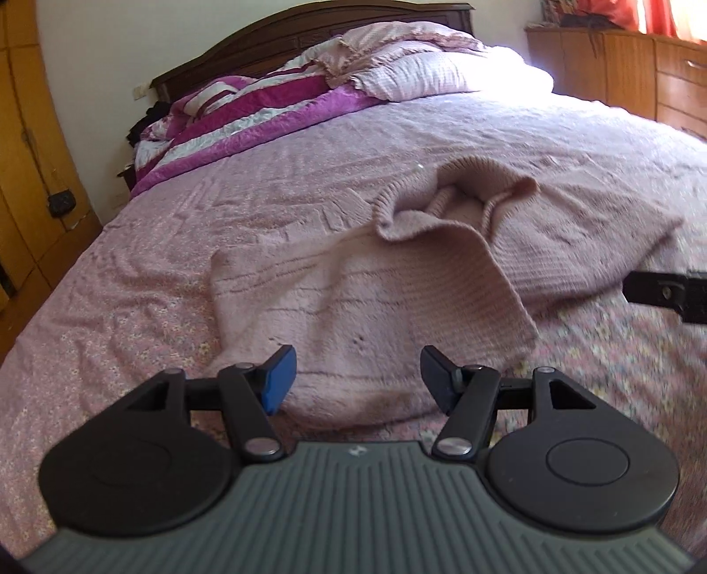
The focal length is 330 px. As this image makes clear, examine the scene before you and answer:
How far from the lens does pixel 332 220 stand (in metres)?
0.369

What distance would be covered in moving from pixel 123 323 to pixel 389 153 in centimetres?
50.1

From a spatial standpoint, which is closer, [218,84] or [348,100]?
[348,100]

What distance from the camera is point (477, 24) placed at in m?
1.730

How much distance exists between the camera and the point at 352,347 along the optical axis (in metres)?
0.186

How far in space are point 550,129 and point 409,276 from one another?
59.7 cm

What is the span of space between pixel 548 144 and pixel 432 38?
1.042 m

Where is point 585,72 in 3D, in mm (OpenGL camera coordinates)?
(1416, 1244, -1394)

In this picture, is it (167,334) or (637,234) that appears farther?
(167,334)

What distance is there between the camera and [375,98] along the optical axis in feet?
3.647

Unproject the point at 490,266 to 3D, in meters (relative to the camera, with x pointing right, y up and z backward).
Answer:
(0.078, 0.003, -0.183)

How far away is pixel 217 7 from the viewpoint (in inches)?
56.72

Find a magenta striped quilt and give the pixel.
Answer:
(274, 111)

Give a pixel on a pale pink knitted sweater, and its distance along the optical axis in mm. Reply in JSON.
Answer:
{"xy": [398, 274], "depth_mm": 214}

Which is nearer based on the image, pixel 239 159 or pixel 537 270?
pixel 537 270

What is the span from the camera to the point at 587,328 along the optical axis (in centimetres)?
17.1

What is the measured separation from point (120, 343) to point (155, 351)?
0.241ft

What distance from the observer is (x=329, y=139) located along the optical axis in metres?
0.813

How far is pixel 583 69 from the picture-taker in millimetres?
1395
